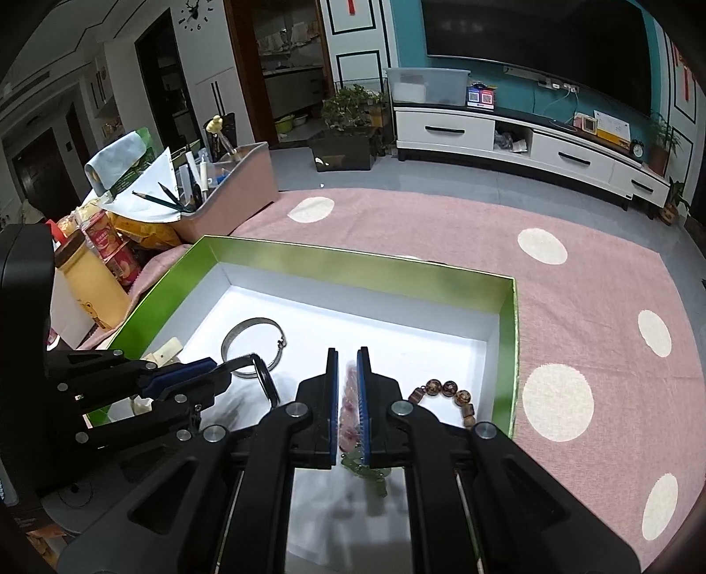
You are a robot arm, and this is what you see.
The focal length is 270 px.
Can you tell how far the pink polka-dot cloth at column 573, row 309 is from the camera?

About 20.2 cm.

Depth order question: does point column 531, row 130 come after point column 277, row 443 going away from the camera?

Yes.

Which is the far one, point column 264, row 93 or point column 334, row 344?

Point column 264, row 93.

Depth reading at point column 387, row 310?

About 21.4 cm.

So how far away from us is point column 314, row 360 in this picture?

About 21.1 cm.

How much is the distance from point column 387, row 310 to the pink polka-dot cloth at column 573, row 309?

About 19.4 cm.

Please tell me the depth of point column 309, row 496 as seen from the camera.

About 13.7 cm.

